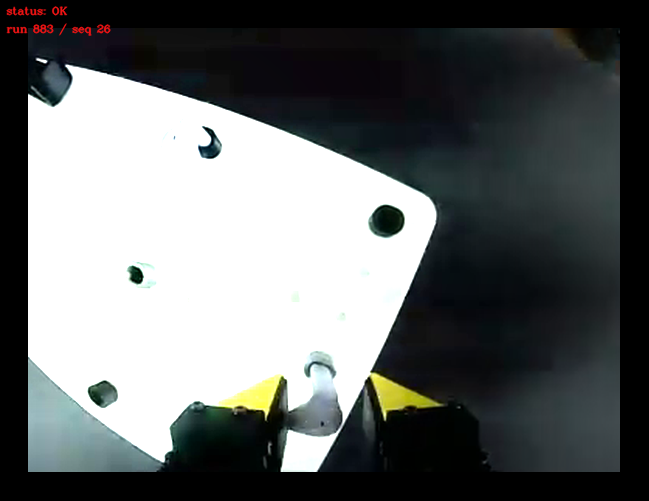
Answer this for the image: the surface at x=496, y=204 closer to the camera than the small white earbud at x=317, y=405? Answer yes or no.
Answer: no
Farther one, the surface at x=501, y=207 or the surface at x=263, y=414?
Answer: the surface at x=501, y=207
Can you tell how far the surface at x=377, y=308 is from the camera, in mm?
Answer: roughly 127 mm
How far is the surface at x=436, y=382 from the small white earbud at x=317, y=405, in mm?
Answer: roughly 66 mm
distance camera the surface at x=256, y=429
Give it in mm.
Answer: roughly 78 mm
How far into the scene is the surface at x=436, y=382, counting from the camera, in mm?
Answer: roughly 130 mm
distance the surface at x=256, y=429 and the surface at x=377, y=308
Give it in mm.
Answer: roughly 68 mm
